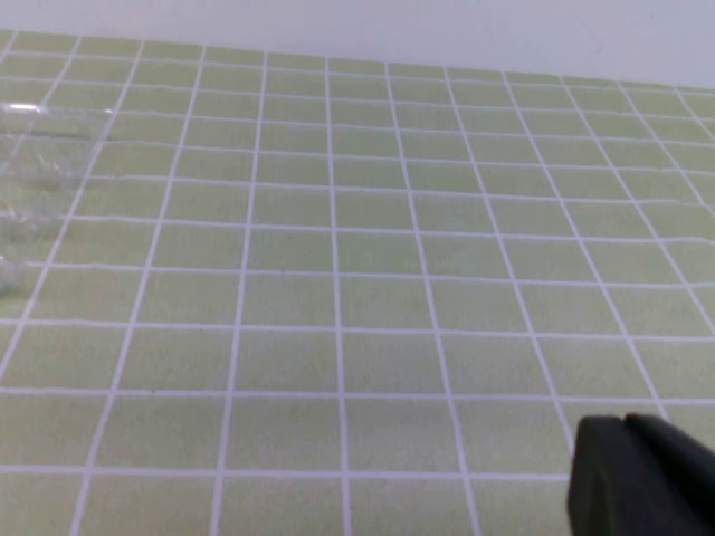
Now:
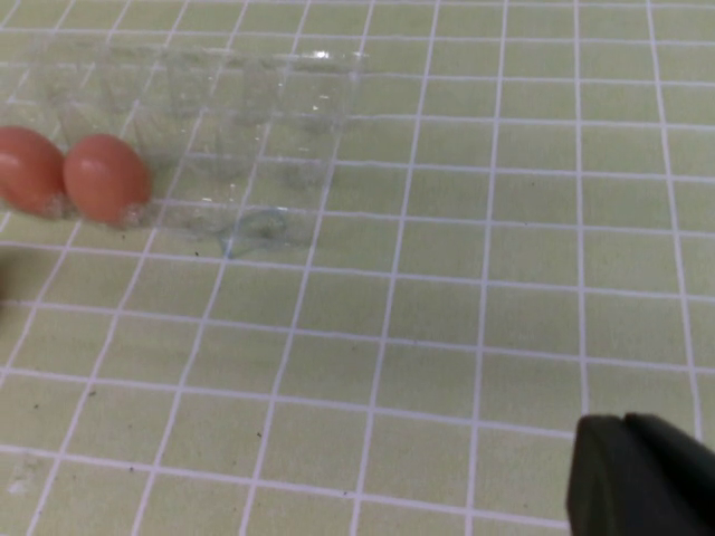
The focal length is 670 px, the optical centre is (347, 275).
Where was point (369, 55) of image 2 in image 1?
[119, 126]
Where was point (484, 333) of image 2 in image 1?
[235, 376]
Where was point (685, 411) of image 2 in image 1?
[446, 436]
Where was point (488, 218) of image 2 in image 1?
[243, 267]
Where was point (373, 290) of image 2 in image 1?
[105, 341]
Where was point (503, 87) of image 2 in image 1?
[259, 158]
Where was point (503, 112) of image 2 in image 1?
[259, 177]
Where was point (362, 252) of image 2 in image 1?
[95, 303]
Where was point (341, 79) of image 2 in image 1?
[87, 144]
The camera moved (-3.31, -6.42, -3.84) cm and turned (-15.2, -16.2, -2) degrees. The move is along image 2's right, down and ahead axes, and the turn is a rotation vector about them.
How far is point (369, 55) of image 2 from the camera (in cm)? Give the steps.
Same point in image 1: (119, 126)
Lens distortion: small
Without the rotation = (119, 126) rotated by (15.2, 16.2, 2) degrees = (314, -69)
Disparity in y = -69 - 55 = -124 px
Pixels from centre = -69 - 275 = -344 px
Depth = (focal length · move down - pixels from centre · move ahead) / disparity = (670 · (-6.42) - (-344) · (-3.84)) / (-124) = (-4301.4 - 1320.96) / (-124) = -5622.36 / (-124) = 45.3 cm
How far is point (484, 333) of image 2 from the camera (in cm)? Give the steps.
Same point in image 1: (235, 376)
Lens distortion: small
Without the rotation = (235, 376) rotated by (15.2, 16.2, 2) degrees = (427, 195)
Disparity in y = 195 - 333 = -138 px
Pixels from centre = 195 - 275 = -80 px
Depth = (focal length · move down - pixels from centre · move ahead) / disparity = (670 · (-6.42) - (-80) · (-3.84)) / (-138) = (-4301.4 - 307.2) / (-138) = -4608.6 / (-138) = 33.4 cm
